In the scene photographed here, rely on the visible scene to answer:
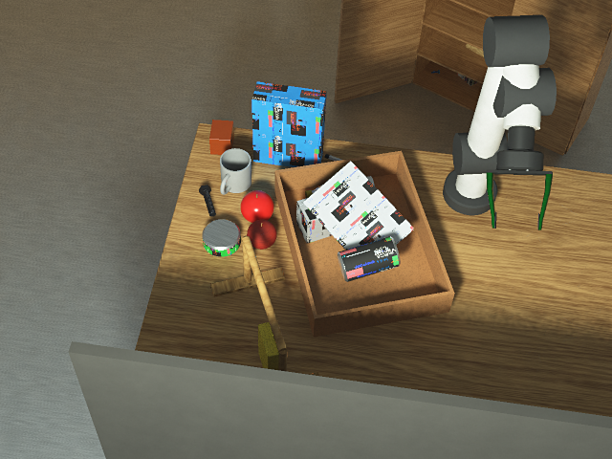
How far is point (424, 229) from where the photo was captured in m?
2.125

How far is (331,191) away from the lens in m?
2.105

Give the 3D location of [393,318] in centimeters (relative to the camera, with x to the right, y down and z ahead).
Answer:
(18.5, 18.9, 203.3)

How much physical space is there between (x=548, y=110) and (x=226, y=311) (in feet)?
2.561

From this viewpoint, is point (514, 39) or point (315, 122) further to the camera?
point (315, 122)

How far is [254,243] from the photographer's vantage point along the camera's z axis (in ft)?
6.934

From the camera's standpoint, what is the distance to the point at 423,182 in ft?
7.469

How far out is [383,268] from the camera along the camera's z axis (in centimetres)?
201.3

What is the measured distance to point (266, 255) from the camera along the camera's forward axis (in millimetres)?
2139

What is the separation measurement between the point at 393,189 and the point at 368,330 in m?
0.386

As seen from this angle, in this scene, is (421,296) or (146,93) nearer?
(421,296)

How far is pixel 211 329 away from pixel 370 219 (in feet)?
1.358

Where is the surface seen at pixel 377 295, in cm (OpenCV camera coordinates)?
(15.4, 14.4, 208.1)

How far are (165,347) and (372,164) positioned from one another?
2.109 ft

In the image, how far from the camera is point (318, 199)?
2104mm

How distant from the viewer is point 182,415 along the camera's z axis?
169.3 cm

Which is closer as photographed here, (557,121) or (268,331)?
(268,331)
